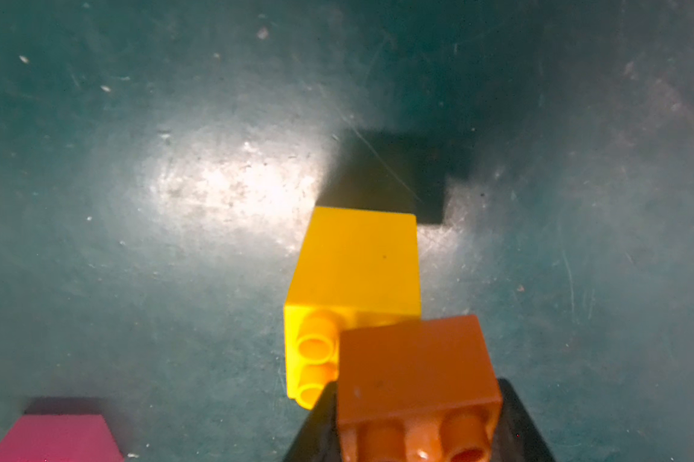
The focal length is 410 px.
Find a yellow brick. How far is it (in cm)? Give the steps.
Location: (356, 276)
Opposite edges: (284, 307), (420, 307)
Size in pixels = 420 - 284 = 136 px
Actual size ~ 3.2 cm
Distance from the camera = focal length * actual size / size in pixels = 410 * 3.2 / 136 = 9.6 cm
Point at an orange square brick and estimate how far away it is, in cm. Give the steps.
Location: (419, 399)
Opposite edges: (338, 430), (500, 407)
Size in pixels = sqrt((500 - 338)**2 + (430 - 407)**2) = 164 px
Actual size ~ 2.9 cm
Distance from the camera = focal length * actual size / size in pixels = 410 * 2.9 / 164 = 7.2 cm
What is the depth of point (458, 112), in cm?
11.4
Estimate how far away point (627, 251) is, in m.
0.139
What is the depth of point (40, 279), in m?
0.136
